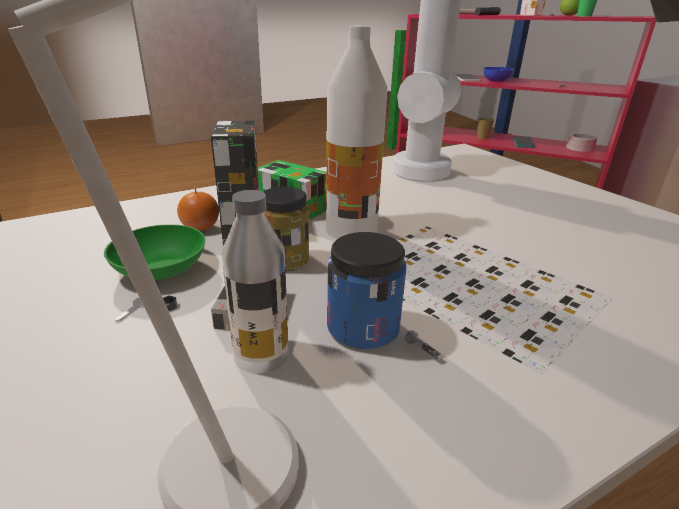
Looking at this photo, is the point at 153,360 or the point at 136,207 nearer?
the point at 153,360

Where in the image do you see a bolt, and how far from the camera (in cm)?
[421, 344], 50.8 cm

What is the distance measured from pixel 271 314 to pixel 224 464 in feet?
0.461

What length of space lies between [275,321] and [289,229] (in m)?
0.195

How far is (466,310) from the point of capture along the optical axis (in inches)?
22.97

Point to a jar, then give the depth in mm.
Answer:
(290, 223), 614 mm

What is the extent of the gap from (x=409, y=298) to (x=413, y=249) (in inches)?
5.49

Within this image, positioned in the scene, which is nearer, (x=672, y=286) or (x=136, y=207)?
(x=672, y=286)

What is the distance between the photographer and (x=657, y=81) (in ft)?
5.646

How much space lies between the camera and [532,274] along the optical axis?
0.666 meters

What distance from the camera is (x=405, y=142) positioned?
2138 millimetres

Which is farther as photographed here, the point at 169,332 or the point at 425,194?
the point at 425,194

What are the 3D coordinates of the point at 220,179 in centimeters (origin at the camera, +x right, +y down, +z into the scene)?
(-17.6, -11.1, 66.7)

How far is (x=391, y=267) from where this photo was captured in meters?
0.467

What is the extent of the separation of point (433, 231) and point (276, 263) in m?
0.423

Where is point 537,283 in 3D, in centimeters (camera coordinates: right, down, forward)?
(27.4, 4.0, 64.5)

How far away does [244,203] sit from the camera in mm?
398

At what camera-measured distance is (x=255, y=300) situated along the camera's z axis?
1.408 feet

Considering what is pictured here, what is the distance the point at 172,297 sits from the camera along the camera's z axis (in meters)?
0.572

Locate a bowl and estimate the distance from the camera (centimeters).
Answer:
(163, 249), 68.8 centimeters
